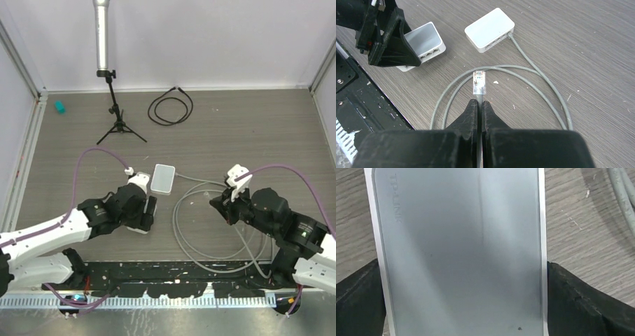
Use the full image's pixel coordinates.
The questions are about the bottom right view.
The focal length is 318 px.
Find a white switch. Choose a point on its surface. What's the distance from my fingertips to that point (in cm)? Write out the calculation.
Where the fingertips would meet: pixel (464, 269), depth ~ 14.9 cm
White switch: pixel (460, 221), depth ~ 12.6 cm
Ahead = object depth - fingertip depth = 12.6 - 14.9 = -2.3 cm
Right of the fingertips ~ -0.1 cm
Down from the fingertips ~ -2.1 cm
Distance = sqrt(ahead**2 + right**2 + down**2) = sqrt((-2.3)**2 + (-0.1)**2 + (-2.1)**2) = 3.1 cm
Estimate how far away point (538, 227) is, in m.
0.13
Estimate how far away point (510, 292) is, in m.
0.13
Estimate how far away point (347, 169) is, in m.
0.18
